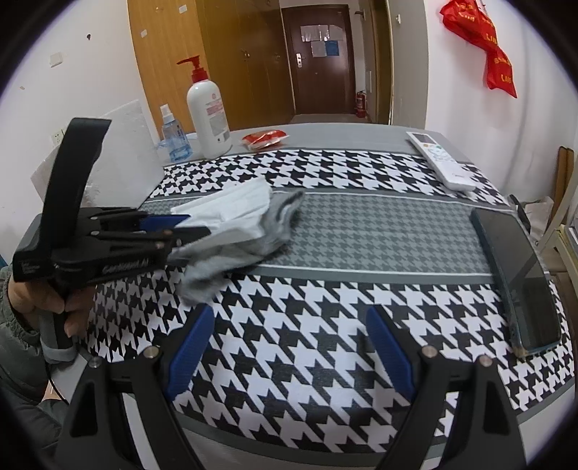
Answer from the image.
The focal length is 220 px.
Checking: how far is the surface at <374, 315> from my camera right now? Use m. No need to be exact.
About 0.10 m.

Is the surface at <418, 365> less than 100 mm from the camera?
Yes.

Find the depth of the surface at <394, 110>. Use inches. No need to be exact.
About 58 in.

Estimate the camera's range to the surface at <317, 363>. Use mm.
About 118 mm.

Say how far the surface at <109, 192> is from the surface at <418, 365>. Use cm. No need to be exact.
About 35 cm.

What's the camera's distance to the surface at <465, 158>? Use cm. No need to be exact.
About 28 cm.

